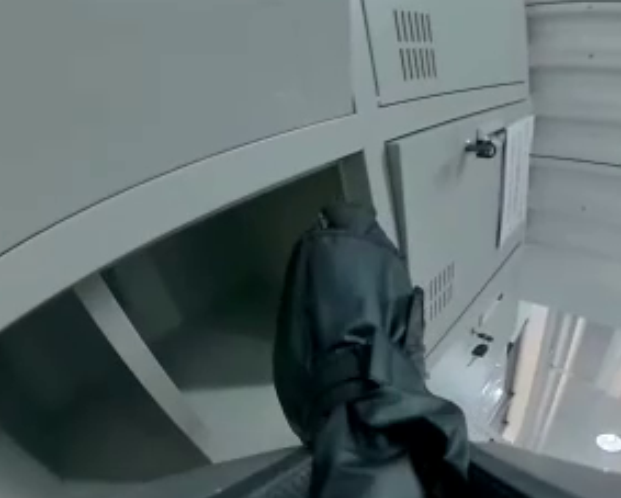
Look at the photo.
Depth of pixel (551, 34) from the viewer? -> about 46 inches
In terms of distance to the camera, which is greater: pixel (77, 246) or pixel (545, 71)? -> pixel (545, 71)
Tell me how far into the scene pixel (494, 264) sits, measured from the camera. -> about 22 inches
